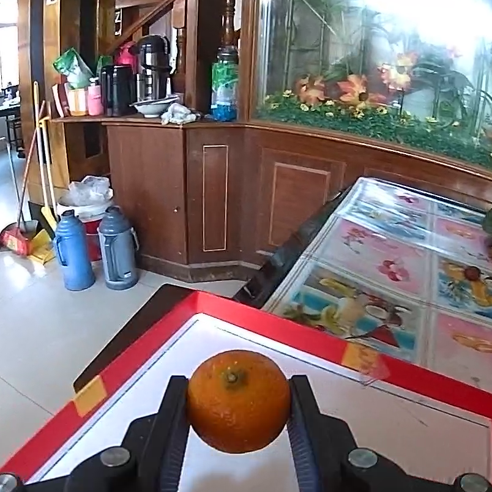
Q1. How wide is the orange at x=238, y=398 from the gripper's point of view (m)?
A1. It's about 0.030 meters across.

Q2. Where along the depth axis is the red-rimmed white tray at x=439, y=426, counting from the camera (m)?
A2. 0.227 meters from the camera.

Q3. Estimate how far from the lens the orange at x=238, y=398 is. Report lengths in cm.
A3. 10.2 centimeters, roughly.

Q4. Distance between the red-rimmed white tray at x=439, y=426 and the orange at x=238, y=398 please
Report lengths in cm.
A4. 20.1 centimeters

